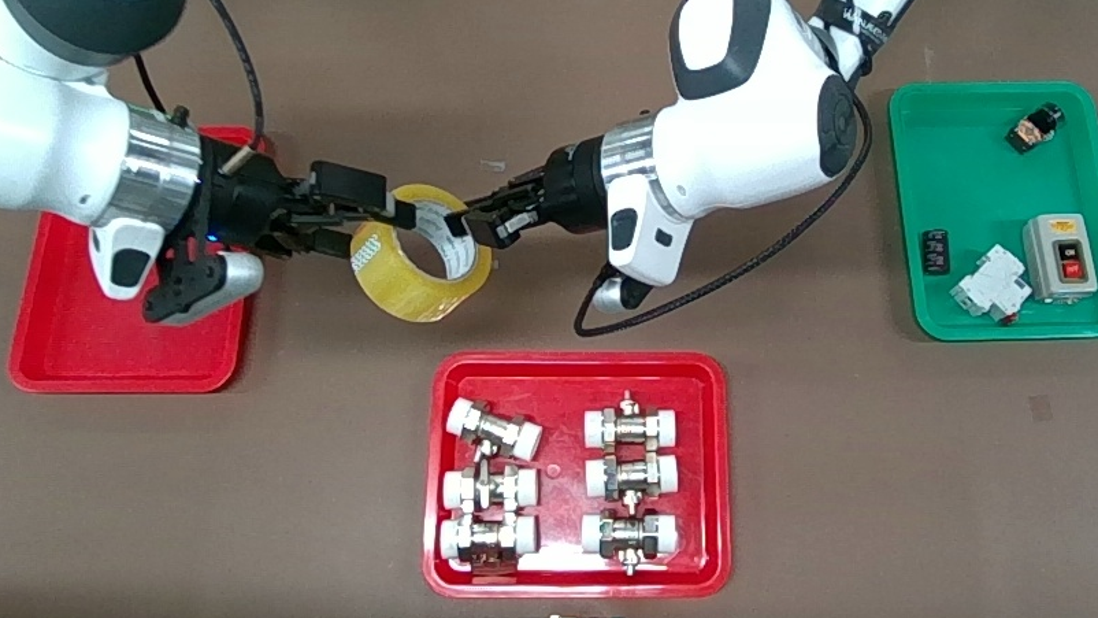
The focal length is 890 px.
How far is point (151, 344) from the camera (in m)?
1.070
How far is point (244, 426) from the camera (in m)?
1.039
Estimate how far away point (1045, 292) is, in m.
1.060
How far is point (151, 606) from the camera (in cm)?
97.6
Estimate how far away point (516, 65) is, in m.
1.196
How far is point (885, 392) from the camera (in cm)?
105.2
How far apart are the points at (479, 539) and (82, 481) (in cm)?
46.7
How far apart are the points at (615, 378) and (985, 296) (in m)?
0.446
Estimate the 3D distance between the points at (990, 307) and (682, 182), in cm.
58.9
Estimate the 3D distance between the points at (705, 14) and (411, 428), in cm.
62.9
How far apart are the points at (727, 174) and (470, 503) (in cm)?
53.2
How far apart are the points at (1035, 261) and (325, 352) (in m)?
0.861
